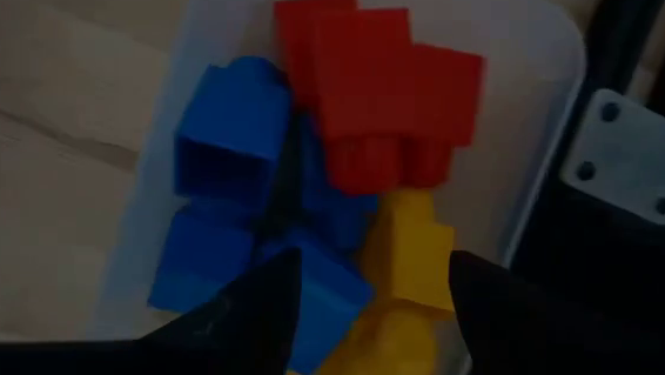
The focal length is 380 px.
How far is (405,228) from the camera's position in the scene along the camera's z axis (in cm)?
14.6

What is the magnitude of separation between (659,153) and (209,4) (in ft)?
0.755

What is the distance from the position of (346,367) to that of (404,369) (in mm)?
22

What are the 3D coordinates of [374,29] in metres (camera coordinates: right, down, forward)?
(0.013, -0.049, 0.121)

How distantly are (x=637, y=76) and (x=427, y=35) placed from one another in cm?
11.6

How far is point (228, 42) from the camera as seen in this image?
170 millimetres

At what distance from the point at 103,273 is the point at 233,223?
0.076 meters

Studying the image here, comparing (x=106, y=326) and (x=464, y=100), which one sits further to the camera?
(x=106, y=326)

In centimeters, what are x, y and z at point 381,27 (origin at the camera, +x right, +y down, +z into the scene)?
(1.5, -5.0, 12.1)

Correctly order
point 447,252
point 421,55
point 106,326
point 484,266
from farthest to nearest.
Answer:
point 106,326 > point 447,252 > point 421,55 > point 484,266

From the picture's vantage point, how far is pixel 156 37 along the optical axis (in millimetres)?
165

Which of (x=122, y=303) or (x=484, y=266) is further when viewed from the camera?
(x=122, y=303)

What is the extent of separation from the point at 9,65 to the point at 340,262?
0.154 meters

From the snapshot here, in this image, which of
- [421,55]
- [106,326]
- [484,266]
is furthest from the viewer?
[106,326]

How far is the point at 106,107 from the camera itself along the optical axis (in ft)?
0.541

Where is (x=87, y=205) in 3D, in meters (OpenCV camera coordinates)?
(-0.107, 0.008, 0.168)

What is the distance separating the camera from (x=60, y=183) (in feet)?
0.542

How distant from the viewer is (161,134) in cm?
17.0

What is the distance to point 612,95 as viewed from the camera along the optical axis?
183 mm

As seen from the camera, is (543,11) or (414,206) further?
(543,11)

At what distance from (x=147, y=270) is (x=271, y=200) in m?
0.078

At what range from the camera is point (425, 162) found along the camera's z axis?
0.140 metres

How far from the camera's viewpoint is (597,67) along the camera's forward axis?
0.188 m
